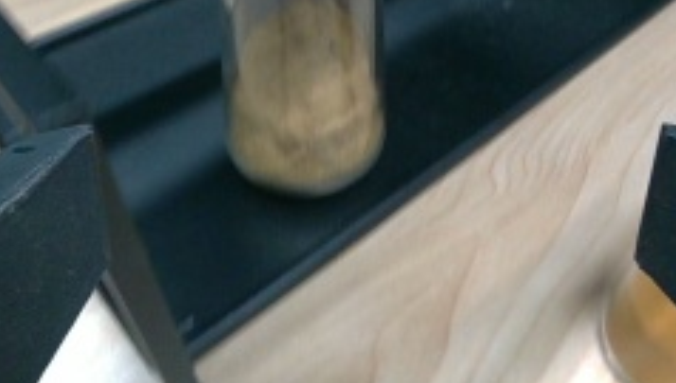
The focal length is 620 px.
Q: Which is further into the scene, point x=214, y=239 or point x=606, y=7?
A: Probably point x=606, y=7.
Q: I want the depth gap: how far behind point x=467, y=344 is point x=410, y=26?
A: by 0.116 meters
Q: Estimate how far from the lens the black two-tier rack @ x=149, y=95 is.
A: Around 0.303 meters.
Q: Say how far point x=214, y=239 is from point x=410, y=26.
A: ~0.171 meters
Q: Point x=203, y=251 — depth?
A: Depth: 0.241 meters.
